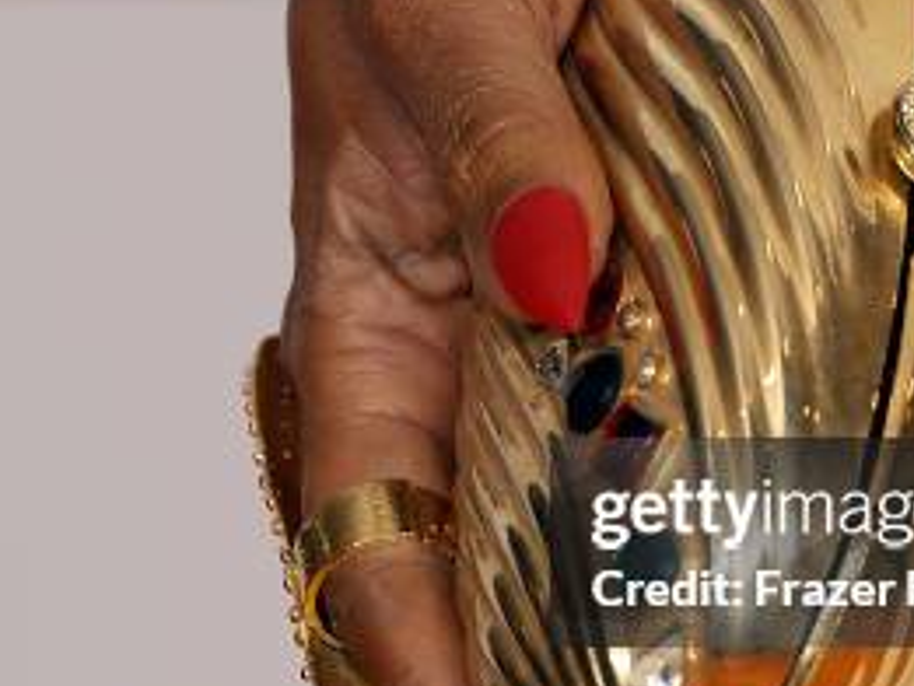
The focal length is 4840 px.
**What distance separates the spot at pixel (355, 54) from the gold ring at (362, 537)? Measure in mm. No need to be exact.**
My estimate is 76 millimeters.

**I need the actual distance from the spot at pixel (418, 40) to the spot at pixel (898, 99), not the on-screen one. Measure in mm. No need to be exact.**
Somewhere around 78 millimeters.

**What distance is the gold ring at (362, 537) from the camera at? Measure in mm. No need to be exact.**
Depth: 669 millimeters.

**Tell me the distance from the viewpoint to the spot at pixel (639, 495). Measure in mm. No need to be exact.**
It's about 615 millimeters away.

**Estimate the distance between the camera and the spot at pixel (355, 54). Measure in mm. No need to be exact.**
It's 703 millimeters away.

